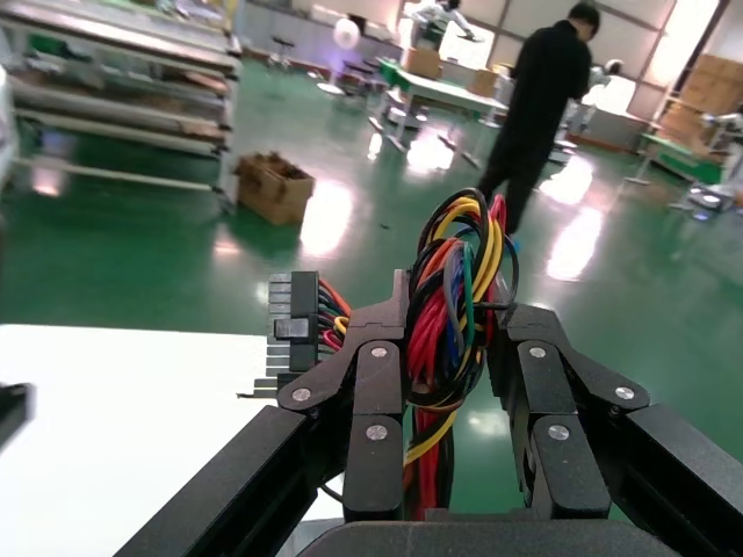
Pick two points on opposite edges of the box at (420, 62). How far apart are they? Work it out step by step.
Actual size ≈ 35.6 cm
Opposite edges: (403, 61), (440, 64)
Size in pixels = √((440 - 403)² + (64 - 61)²) = 37 px
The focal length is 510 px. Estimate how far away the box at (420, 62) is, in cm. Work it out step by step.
Depth = focal length · actual size / size in pixels = 510 · 35.6 / 37 = 490.7 cm
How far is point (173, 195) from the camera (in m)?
2.865
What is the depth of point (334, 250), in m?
2.904
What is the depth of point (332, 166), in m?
3.991
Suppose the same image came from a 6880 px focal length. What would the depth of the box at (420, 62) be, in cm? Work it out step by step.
Depth = focal length · actual size / size in pixels = 6880 · 35.6 / 37 = 6619.7 cm
